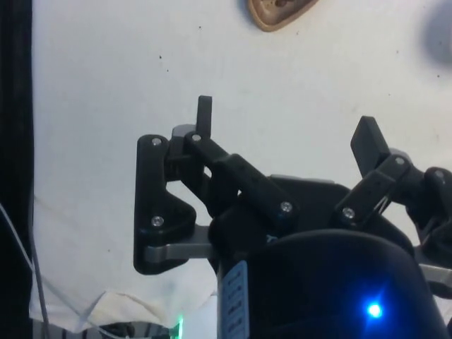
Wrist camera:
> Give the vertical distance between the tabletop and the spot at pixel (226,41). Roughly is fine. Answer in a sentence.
It's 0.00 metres up.
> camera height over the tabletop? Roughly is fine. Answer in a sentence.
It's 0.52 metres up.
